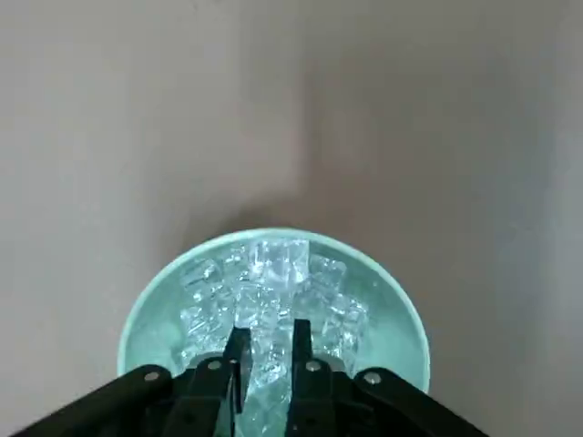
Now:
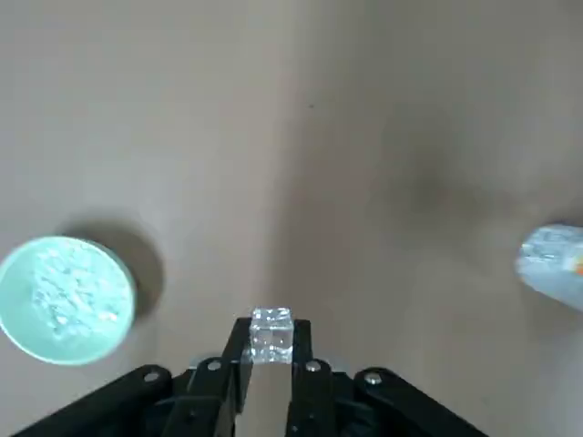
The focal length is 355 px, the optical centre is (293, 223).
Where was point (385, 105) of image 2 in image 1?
out of view
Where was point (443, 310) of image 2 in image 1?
out of view
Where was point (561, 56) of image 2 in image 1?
out of view
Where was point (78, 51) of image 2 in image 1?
out of view
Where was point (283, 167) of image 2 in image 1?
out of view
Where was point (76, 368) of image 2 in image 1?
out of view
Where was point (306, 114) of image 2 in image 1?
out of view
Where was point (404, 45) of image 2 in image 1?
out of view
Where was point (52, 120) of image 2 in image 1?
out of view
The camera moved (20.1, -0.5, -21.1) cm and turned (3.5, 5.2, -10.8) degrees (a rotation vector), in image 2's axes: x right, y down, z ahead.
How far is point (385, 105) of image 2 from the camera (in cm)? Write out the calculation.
In image 1: out of view, so can't triangulate
Depth ≈ 41.1 cm
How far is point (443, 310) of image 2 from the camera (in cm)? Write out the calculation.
In image 1: out of view, so can't triangulate
Depth ≈ 45.2 cm
